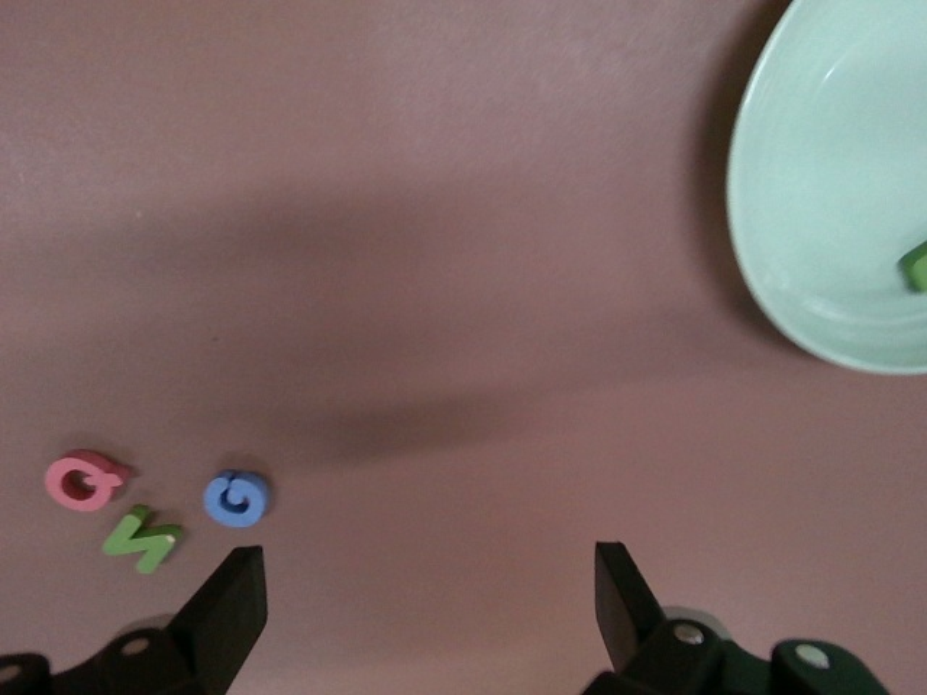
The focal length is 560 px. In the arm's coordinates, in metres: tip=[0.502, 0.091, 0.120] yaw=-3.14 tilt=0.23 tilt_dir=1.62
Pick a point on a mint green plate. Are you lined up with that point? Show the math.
Mint green plate: at (829, 151)
Going straight down, the gripper lands at: (439, 384)
Gap right in the image ≈ 0.175 m
Gap up in the image ≈ 0.110 m
Image right, in the arm's axes = (cos(yaw), sin(yaw)) = (cos(-3.14), sin(-3.14)) = (-1.000, -0.002)
Image up, in the arm's axes = (-sin(yaw), cos(yaw)) = (0.002, -1.000)
Move = gap right * image right + gap up * image up = 0.175 * (-1.000, -0.002) + 0.110 * (0.002, -1.000) = (-0.175, -0.110) m
Target = tip + move = (0.502, 0.091) + (-0.175, -0.110) = (0.327, -0.019) m
Length of the move = sqrt((-0.175)^2 + (-0.110)^2) = 0.207 m
Lined up (within 0.02 m)? 0.207 >= 0.02, so no
